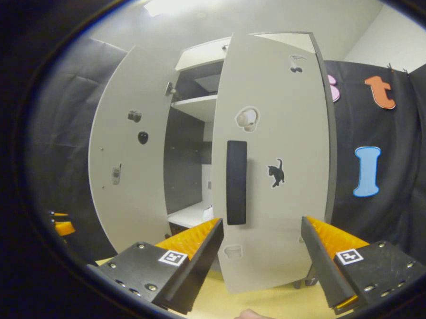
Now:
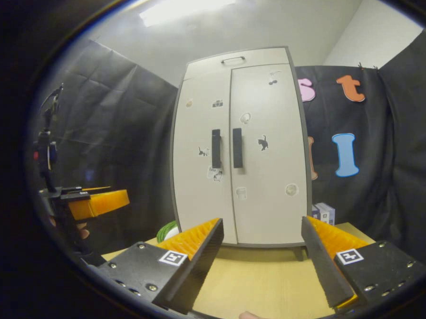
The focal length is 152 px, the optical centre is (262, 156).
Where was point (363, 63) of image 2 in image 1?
[393, 64]
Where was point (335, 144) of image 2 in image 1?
[358, 159]
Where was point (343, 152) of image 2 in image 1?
[366, 168]
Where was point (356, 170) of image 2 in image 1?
[376, 190]
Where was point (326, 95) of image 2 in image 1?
[352, 97]
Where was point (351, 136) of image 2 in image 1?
[376, 150]
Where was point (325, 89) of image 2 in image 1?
[351, 91]
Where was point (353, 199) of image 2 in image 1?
[366, 221]
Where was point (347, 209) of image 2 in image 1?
[358, 231]
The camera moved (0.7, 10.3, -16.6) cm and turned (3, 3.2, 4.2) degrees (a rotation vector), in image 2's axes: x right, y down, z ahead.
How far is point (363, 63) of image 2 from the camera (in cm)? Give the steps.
Same point in image 1: (393, 64)
Lens distortion: too large to triangulate
Depth ≈ 95.9 cm
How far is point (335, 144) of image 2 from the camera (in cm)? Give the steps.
Same point in image 1: (358, 159)
Lens distortion: too large to triangulate
Depth ≈ 90.0 cm
